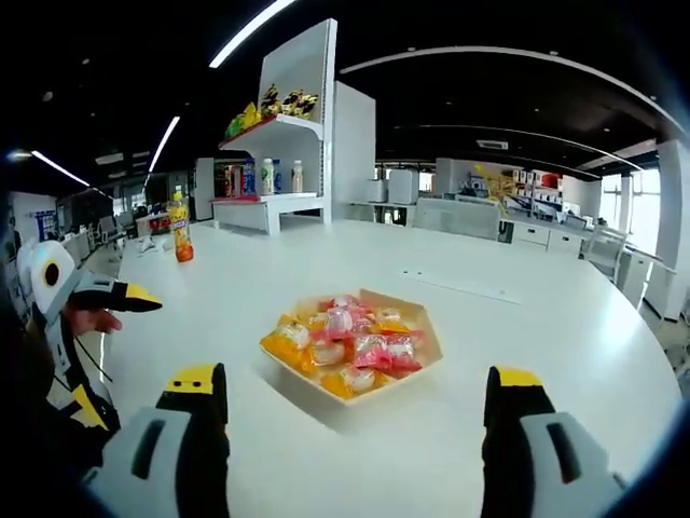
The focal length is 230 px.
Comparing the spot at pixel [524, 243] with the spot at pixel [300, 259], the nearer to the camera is the spot at pixel [300, 259].
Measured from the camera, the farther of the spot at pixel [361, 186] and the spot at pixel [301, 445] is the spot at pixel [361, 186].
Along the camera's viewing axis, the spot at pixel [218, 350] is 9.7 in out.
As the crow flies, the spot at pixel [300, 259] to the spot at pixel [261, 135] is 32.4 in.
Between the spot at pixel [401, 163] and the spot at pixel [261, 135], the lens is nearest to the spot at pixel [261, 135].
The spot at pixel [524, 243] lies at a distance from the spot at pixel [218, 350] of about 91.9 in.
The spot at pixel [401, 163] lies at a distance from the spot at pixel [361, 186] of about 135.8 in.
